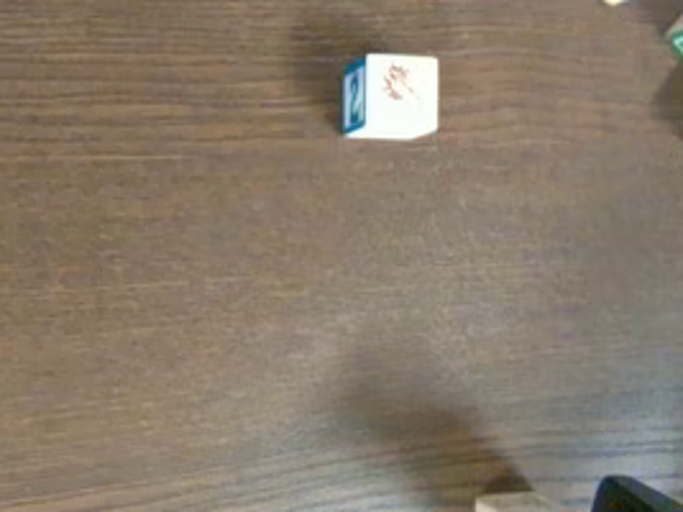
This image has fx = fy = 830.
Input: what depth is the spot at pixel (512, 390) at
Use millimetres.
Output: ~396 millimetres
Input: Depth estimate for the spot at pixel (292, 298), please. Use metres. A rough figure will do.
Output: ~0.36 metres
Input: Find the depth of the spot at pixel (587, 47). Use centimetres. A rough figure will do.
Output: ~41 centimetres
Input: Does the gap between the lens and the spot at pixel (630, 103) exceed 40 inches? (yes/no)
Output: No
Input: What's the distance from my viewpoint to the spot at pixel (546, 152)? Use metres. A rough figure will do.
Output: ~0.40 metres
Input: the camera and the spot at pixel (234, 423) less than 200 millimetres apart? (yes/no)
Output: No
